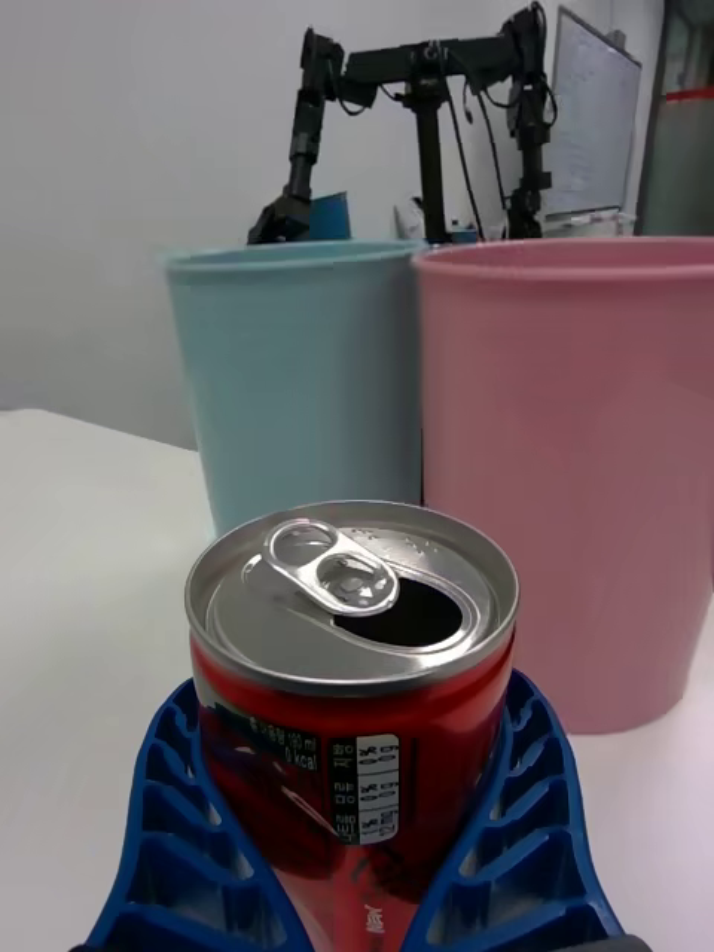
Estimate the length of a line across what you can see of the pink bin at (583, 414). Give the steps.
Actual size: about 25.9 cm
Edges: (565, 240), (565, 725)
Size in the image = 725 - 240 = 485 px
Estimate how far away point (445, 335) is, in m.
0.24
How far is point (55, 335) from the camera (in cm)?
135.7
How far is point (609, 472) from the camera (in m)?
0.23
